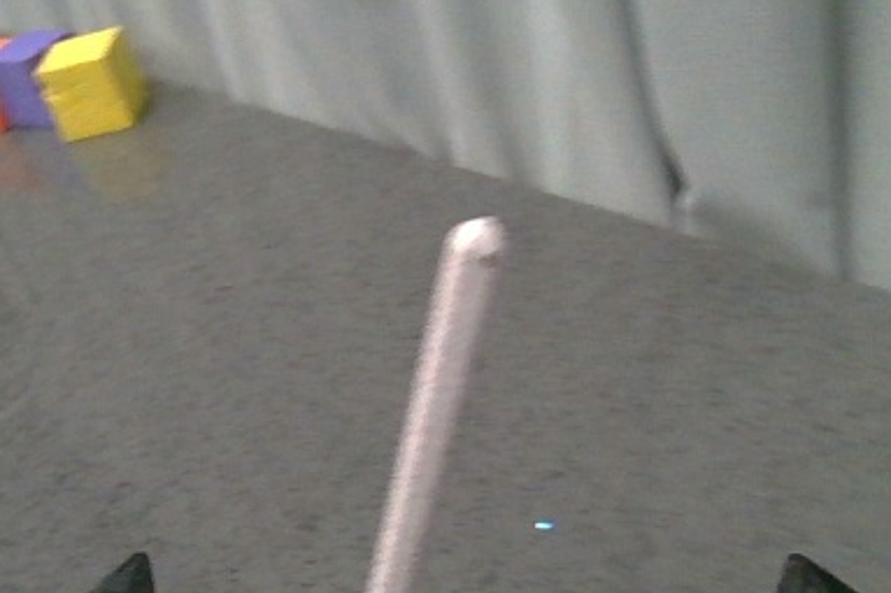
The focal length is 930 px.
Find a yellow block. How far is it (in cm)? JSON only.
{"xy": [89, 80], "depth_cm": 69.5}
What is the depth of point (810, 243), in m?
0.41
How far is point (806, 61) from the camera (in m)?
0.36
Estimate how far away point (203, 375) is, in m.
0.47
